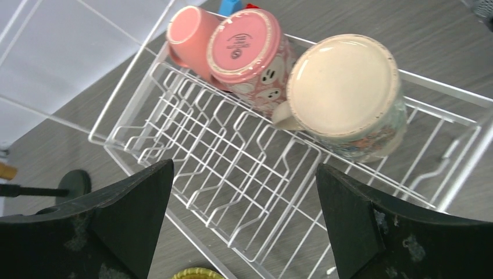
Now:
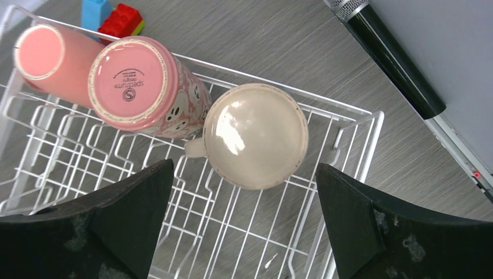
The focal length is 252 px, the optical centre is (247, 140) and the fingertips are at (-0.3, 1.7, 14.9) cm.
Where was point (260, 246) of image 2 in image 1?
[324, 246]
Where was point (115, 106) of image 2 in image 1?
[223, 62]
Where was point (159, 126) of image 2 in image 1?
[253, 84]
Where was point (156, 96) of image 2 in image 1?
[257, 54]
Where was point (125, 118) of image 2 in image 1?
[228, 71]
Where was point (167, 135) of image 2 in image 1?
[260, 105]
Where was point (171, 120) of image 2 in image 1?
[266, 82]
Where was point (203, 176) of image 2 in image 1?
[285, 154]
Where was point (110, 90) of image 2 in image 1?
[222, 50]
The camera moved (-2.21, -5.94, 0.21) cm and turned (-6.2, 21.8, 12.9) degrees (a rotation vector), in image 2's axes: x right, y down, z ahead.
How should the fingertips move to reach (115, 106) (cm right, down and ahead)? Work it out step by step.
Match in image 1: (223, 62)
Lens distortion: small
Corrected for the turn = (223, 62) rotated by (6.2, -21.8, -12.9) degrees = (90, 39)
Disparity in y = 39 - 106 = -67 px
Pixels from centre = 39 - 140 = -101 px
Depth = (focal length * move down - pixels from centre * move ahead) / disparity = (252 * (-5.94) - (-101) * 0.21) / (-67) = (-1496.88 - (-21.21)) / (-67) = -1475.67 / (-67) = 22.0 cm
Right of the camera = (x - centre x) * depth / focal length = (115 - 247) * 22.0 / 252 = -11.5 cm
Down from the camera = (y - centre y) * depth / focal length = (106 - 140) * 22.0 / 252 = -3.0 cm
From the fingertips = (right, down, depth) - fingertips = (-11.5, -3.0, 22.0) - (-0.3, 1.7, 14.9) = (-11.2, -4.7, 7.1) cm
Between the fingers? no
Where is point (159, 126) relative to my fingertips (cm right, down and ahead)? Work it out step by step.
Match in image 1: (253, 84)
Lens distortion: small
Corrected for the turn = (253, 84) rotated by (6.2, -21.8, -12.9) degrees = (134, 61)
Disparity in y = 61 - 126 = -65 px
Pixels from centre = 61 - 140 = -79 px
Depth = (focal length * move down - pixels from centre * move ahead) / disparity = (252 * (-5.94) - (-79) * 0.21) / (-65) = (-1496.88 - (-16.59)) / (-65) = -1480.29 / (-65) = 22.8 cm
Right of the camera = (x - centre x) * depth / focal length = (159 - 247) * 22.8 / 252 = -8.0 cm
Down from the camera = (y - centre y) * depth / focal length = (126 - 140) * 22.8 / 252 = -1.3 cm
From the fingertips = (right, down, depth) - fingertips = (-8.0, -1.3, 22.8) - (-0.3, 1.7, 14.9) = (-7.7, -3.0, 7.9) cm
Between the fingers? no
